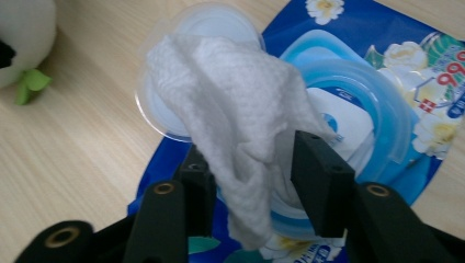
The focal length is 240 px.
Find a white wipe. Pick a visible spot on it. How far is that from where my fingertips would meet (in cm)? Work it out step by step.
Where the fingertips would meet: at (251, 145), depth ≈ 11.2 cm
White wipe: at (229, 110), depth ≈ 9.1 cm
Ahead = object depth − fingertip depth = 9.1 − 11.2 = -2.1 cm
Right of the fingertips ≈ -1.0 cm
Down from the fingertips ≈ -1.5 cm
Straight-line distance = √(ahead² + right² + down²) = √((-2.1)² + (-1.0)² + (-1.5)²) = 2.8 cm
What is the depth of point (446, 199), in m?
0.16
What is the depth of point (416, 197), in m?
0.12
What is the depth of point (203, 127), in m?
0.09
